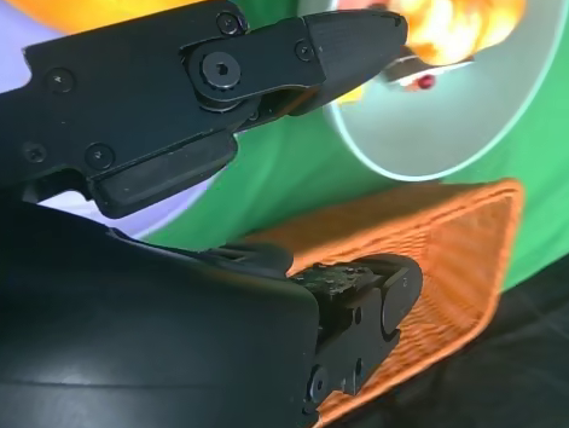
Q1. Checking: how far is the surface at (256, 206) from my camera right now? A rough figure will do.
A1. 374 mm.

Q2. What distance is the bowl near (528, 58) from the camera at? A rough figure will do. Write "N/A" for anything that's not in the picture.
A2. 328 mm.

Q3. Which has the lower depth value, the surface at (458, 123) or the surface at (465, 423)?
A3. The surface at (458, 123).

